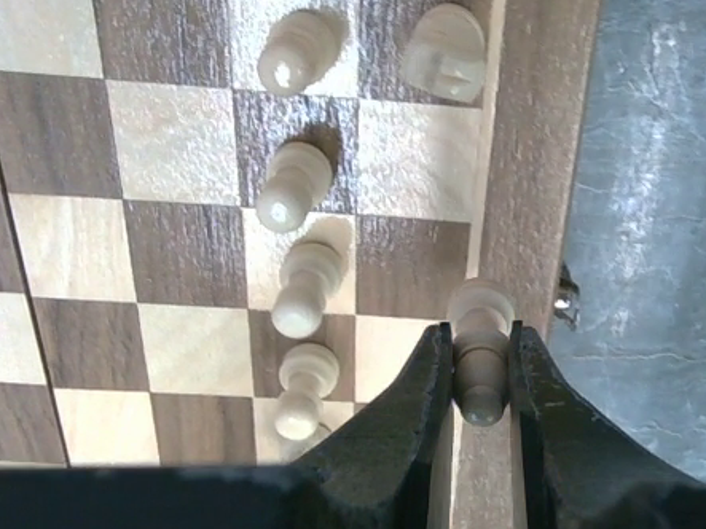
**what is distance of the board at pixel x=544, y=109 to the camera
Use centimeters.**
16.3 centimeters.

**I need to know if the spot at pixel x=620, y=136 is closer than 10 centimeters to the camera. True or false?**
False.

**Measure the spot at pixel x=568, y=456 to the board at pixel x=544, y=109, straight line. Use centimeters.**
10.9 centimeters.

**What's the camera's distance to the spot at pixel x=329, y=474 in centimeters?**
7.4 centimeters.

**Work out how far the spot at pixel x=568, y=456 is from the camera's viewpoint. Use centimeters.**
7.5 centimeters.

